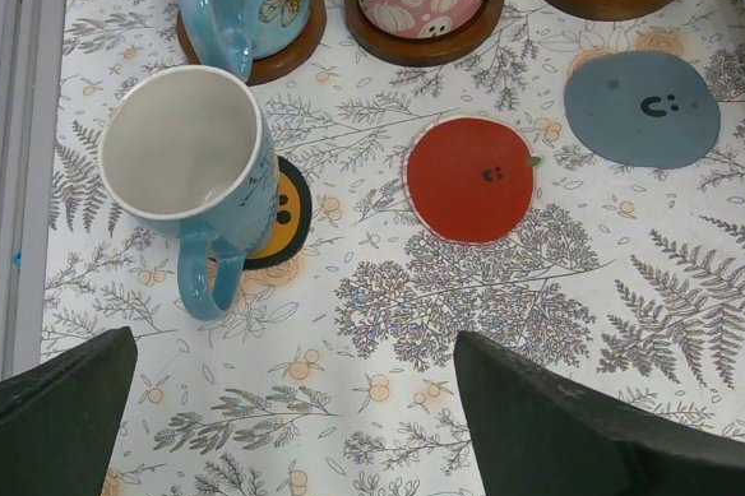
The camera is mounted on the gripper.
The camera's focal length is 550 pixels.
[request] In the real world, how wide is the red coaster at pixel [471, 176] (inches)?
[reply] Best guess: 3.0 inches.
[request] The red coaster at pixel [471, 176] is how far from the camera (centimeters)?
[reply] It's about 34.1 centimeters away.
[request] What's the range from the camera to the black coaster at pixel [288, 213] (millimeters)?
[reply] Estimated at 353 millimeters.
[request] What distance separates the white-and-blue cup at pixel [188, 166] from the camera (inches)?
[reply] 12.5 inches, roughly.
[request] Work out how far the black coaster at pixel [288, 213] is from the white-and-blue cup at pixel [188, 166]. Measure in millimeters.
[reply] About 71 millimeters, straight-line.
